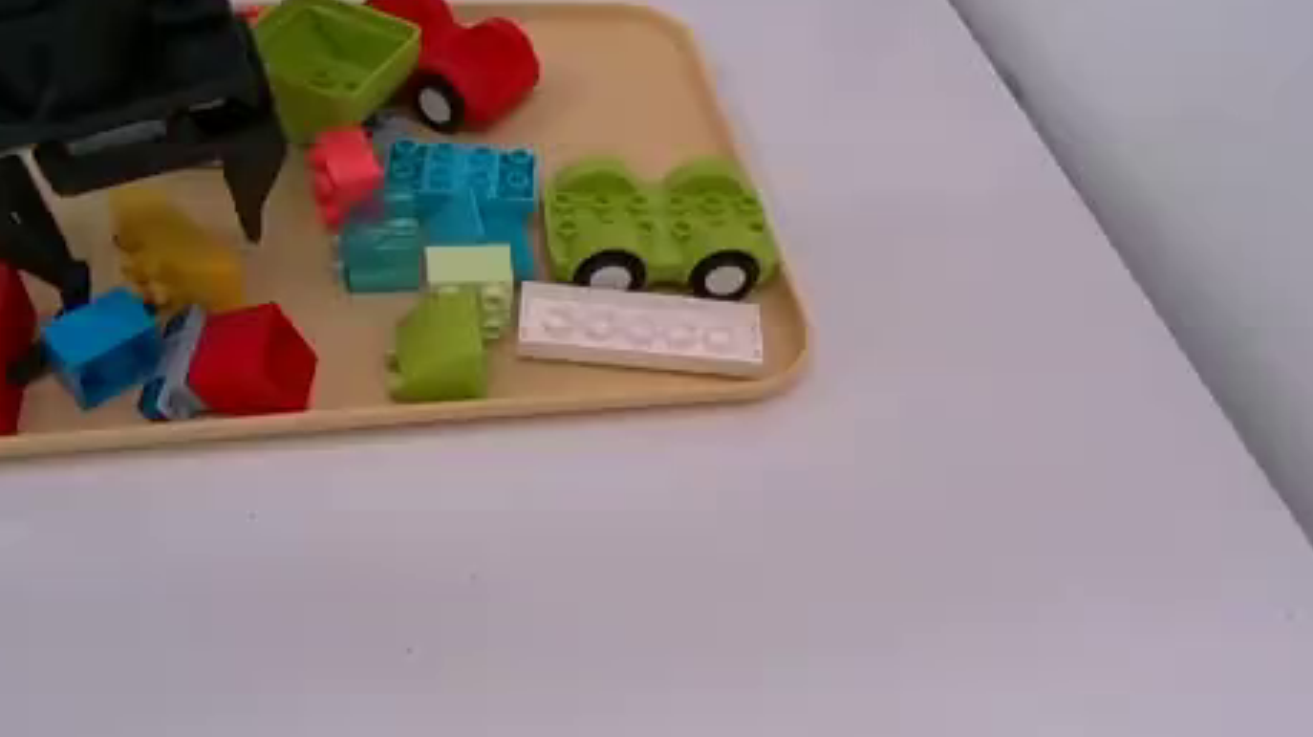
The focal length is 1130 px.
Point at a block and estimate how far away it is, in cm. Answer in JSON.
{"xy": [640, 331], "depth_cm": 44.1}
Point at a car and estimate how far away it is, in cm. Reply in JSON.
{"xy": [692, 233], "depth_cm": 46.3}
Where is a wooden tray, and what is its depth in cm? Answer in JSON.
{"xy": [629, 90], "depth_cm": 55.6}
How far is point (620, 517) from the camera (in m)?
0.402
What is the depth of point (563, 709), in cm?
35.4
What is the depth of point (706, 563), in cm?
39.5
